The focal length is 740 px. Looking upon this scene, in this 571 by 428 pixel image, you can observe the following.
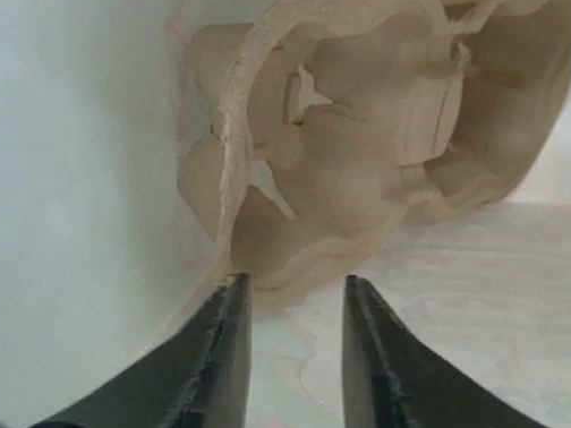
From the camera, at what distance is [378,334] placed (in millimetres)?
110

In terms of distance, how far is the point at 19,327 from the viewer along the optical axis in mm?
153

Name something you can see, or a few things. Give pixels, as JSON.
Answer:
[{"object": "tan pulp cup carrier", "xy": [365, 128]}]

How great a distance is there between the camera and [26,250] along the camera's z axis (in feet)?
0.51

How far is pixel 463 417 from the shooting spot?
80 mm
